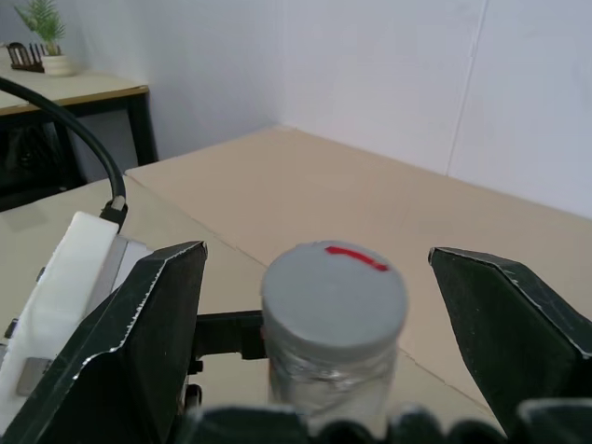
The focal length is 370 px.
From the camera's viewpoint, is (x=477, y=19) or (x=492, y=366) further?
(x=477, y=19)

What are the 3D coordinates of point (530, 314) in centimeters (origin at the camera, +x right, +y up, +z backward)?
(4.2, -1.7, -6.6)

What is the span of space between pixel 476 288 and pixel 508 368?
1.7cm

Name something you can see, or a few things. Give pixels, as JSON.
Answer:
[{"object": "lid", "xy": [335, 295]}]

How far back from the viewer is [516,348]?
69 mm

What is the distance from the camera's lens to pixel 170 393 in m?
0.071

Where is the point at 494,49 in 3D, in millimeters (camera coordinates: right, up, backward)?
(295, 256, -544)

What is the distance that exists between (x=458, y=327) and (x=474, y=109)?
1.961 feet

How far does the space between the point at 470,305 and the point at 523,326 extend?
0.67 inches

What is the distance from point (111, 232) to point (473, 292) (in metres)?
0.105

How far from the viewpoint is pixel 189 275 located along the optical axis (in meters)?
0.087

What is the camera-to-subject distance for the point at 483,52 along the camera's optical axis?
1.817ft

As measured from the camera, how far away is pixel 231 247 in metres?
0.455

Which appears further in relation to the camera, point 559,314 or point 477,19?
point 477,19

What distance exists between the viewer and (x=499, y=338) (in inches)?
2.90

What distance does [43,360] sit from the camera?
0.096 metres

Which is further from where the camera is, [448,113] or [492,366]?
[448,113]

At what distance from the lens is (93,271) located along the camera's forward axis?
0.109m
